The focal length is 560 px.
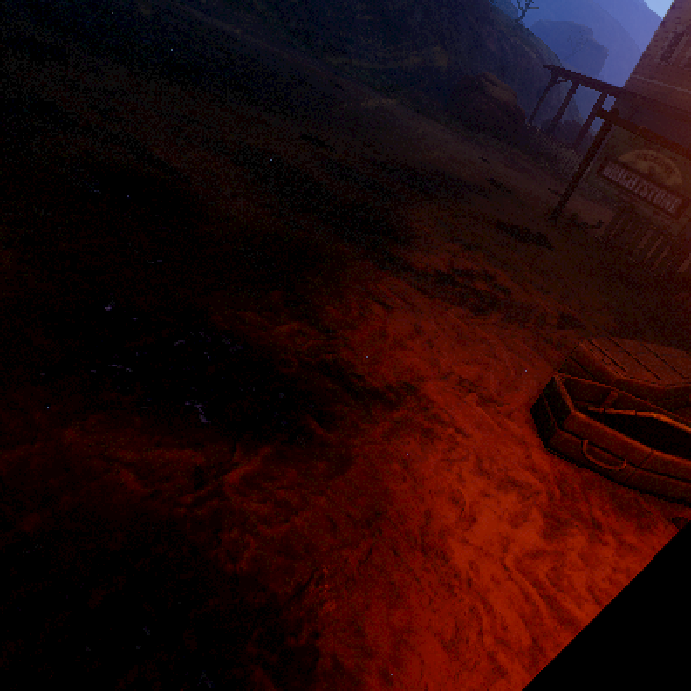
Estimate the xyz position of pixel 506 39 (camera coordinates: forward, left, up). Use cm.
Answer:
(3567, -1044, 1953)

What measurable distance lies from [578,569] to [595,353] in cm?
226

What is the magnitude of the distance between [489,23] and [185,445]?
35770mm

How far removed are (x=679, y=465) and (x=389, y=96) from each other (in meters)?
18.8

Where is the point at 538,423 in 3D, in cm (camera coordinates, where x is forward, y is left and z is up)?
(390, -140, -56)

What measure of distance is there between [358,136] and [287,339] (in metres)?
8.17

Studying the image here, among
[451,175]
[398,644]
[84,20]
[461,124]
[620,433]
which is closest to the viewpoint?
[398,644]

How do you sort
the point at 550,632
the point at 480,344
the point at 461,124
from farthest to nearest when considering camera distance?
the point at 461,124
the point at 480,344
the point at 550,632

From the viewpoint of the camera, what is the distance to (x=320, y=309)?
4160 mm

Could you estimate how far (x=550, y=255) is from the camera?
8533 millimetres

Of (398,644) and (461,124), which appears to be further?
(461,124)

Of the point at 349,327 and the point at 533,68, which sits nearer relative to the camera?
the point at 349,327

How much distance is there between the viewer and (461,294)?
5.66 meters

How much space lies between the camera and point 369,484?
110 inches

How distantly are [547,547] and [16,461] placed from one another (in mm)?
2472

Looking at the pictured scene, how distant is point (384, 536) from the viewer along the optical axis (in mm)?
2514

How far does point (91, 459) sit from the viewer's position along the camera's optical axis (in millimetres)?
2318

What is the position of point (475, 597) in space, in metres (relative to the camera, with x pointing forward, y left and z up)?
(2.39, -0.58, -1.12)

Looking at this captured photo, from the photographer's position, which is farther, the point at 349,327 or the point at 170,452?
the point at 349,327

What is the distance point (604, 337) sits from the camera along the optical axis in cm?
497

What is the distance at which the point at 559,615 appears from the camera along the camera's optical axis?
2.49 meters

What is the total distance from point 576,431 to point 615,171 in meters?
8.59

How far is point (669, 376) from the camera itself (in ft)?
15.7
